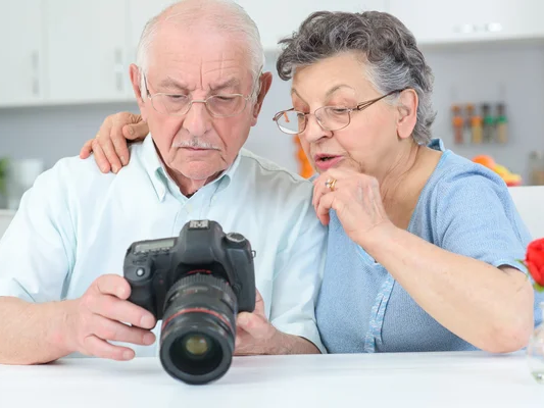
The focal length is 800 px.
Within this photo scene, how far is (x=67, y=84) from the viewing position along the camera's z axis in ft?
13.0

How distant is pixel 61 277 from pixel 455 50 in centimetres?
293

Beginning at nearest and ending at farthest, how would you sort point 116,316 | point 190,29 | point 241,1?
point 116,316 < point 190,29 < point 241,1

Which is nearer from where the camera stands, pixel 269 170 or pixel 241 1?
pixel 269 170

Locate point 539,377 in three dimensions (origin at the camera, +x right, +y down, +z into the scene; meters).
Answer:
(0.32, 0.21, 0.95)

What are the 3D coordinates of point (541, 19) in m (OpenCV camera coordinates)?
(1.22, -0.83, 3.63)

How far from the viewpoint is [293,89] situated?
140cm

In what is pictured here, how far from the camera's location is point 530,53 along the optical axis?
3.88 meters

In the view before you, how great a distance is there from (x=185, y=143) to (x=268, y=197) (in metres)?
0.23

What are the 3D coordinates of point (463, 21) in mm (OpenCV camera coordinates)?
(879, -835, 3673)

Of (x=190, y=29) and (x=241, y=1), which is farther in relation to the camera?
(x=241, y=1)

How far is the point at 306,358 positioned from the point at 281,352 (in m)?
0.16

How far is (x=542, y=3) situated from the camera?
11.9ft

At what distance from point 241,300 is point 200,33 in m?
0.57

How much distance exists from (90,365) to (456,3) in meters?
3.01

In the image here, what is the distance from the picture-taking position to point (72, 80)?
3.97 meters

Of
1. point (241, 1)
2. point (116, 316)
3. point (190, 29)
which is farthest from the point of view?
point (241, 1)

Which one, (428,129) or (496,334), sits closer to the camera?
(496,334)

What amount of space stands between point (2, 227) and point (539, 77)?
8.60 ft

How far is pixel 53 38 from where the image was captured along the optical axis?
397 centimetres

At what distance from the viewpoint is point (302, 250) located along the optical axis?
4.95 feet

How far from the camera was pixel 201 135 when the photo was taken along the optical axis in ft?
4.51

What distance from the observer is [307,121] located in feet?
4.52
